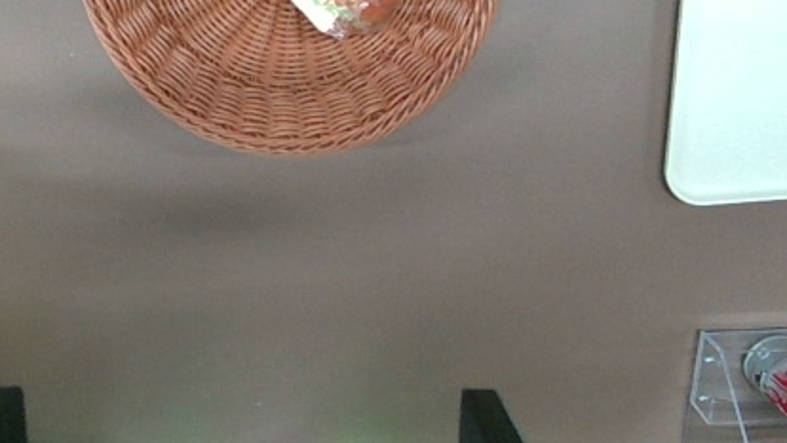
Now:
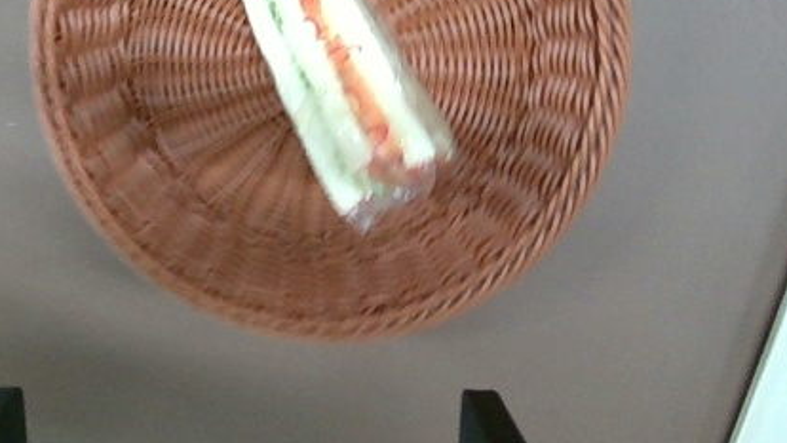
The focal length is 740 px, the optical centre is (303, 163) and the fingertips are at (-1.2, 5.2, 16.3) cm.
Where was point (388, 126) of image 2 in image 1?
out of view
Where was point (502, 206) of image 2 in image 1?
[445, 20]
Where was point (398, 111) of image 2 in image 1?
out of view
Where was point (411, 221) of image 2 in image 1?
[384, 51]
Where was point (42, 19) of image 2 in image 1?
out of view
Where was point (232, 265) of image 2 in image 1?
[262, 112]
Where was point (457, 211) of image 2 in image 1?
[415, 35]
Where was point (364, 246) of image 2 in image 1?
[354, 78]
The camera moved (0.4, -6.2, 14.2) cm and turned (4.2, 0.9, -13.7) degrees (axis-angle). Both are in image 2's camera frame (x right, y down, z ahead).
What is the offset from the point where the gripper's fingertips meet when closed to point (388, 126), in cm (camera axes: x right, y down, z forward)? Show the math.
Match in image 1: out of view, so can't triangulate
Depth ≈ 29.8 cm
Right of the camera = (x - centre x) · depth / focal length = (388 - 303) · 29.8 / 740 = 3.4 cm
Down from the camera = (y - centre y) · depth / focal length = (126 - 163) · 29.8 / 740 = -1.5 cm
From the fingertips = (right, down, depth) - fingertips = (3.4, -1.5, 29.8) - (-1.2, 5.2, 16.3) = (4.6, -6.7, 13.5) cm
Would the fingertips close on that exact spot? no
